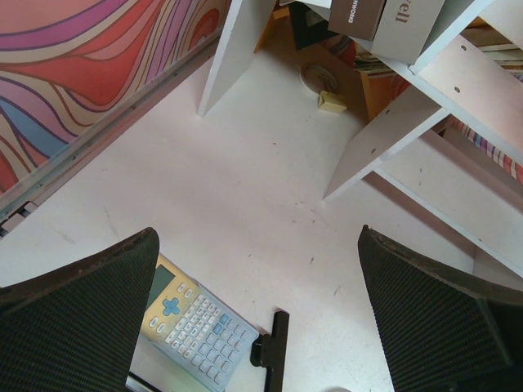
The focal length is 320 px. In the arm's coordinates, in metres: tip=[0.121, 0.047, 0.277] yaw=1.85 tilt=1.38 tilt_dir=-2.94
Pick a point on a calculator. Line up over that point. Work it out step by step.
Calculator: pixel (188, 322)
Going straight down, the gripper lands at: (175, 311)
Offset right in the picture ≈ 0.015 m
Offset up in the picture ≈ -0.012 m
Picture right, in the arm's axes = (cos(yaw), sin(yaw)) = (cos(1.85), sin(1.85)) = (-0.276, 0.961)
Picture up, in the arm's axes = (-sin(yaw), cos(yaw)) = (-0.961, -0.276)
Move = offset right × picture right + offset up × picture up = 0.015 × (-0.276, 0.961) + (-0.012) × (-0.961, -0.276) = (0.007, 0.018) m
Target = tip + move = (0.121, 0.047) + (0.007, 0.018) = (0.128, 0.065) m
Distance to move = √(0.007² + 0.018²) = 0.019 m
Lined up to begin with (within 0.02 m)? 0.019 < 0.02, so yes
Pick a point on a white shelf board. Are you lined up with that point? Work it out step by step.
White shelf board: pixel (429, 171)
Going straight down, the gripper lands at: (175, 311)
Offset right in the picture ≈ 0.322 m
Offset up in the picture ≈ 0.196 m
Picture right, in the arm's axes = (cos(yaw), sin(yaw)) = (cos(1.85), sin(1.85)) = (-0.276, 0.961)
Picture up, in the arm's axes = (-sin(yaw), cos(yaw)) = (-0.961, -0.276)
Move = offset right × picture right + offset up × picture up = 0.322 × (-0.276, 0.961) + 0.196 × (-0.961, -0.276) = (-0.277, 0.255) m
Target = tip + move = (0.121, 0.047) + (-0.277, 0.255) = (-0.156, 0.302) m
Distance to move = √((-0.277)² + 0.255²) = 0.377 m
Lined up (within 0.02 m)? 0.377 ≥ 0.02, so no
